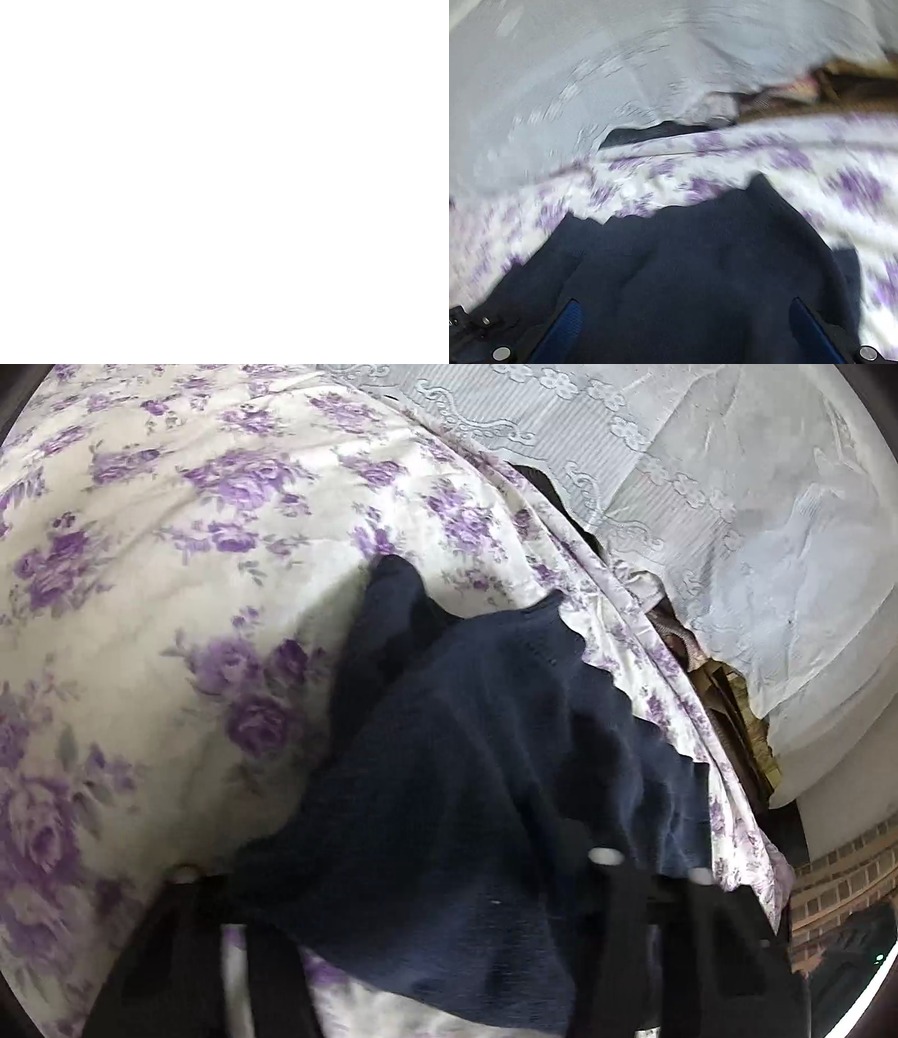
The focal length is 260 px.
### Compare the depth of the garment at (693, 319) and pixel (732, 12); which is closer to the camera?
The garment at (693, 319).

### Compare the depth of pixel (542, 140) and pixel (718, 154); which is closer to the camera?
Pixel (718, 154).

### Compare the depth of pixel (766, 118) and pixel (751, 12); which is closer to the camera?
Pixel (751, 12).

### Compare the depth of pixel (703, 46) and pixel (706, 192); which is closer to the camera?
Pixel (706, 192).

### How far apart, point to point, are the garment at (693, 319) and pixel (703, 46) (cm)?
~43.1 cm.

